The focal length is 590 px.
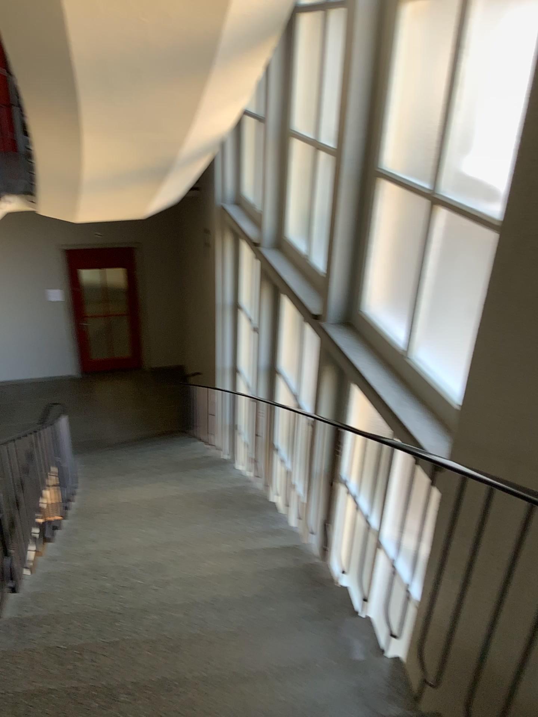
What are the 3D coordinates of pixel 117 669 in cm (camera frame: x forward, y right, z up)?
(211, -53, -113)

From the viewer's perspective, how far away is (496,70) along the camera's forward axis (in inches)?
88.1

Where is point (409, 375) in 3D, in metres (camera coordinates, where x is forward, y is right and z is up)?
(3.14, 0.75, -0.13)

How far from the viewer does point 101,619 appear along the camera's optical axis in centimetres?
261

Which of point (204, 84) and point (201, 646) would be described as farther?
point (204, 84)

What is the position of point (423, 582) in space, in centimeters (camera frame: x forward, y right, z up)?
(254, 66, -99)

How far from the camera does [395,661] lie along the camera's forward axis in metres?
2.17

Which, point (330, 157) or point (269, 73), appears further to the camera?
point (269, 73)

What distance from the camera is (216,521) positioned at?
410 cm

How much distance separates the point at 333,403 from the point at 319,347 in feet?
1.37

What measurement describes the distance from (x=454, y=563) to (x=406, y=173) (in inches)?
80.5

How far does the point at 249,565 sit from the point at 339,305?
1.62 m

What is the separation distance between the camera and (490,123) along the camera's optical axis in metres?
2.16

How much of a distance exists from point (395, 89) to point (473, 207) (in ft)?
4.02

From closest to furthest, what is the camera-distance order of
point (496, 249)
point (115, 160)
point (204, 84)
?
1. point (496, 249)
2. point (204, 84)
3. point (115, 160)

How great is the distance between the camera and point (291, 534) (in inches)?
151

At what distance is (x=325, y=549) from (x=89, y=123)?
319 centimetres

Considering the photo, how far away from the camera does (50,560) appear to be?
11.0ft

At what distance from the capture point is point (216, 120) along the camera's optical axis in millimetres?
4168

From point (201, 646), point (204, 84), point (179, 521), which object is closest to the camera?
point (201, 646)

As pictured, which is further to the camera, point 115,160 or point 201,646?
point 115,160

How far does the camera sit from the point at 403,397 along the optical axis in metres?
2.96

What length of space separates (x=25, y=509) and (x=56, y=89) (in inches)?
98.1
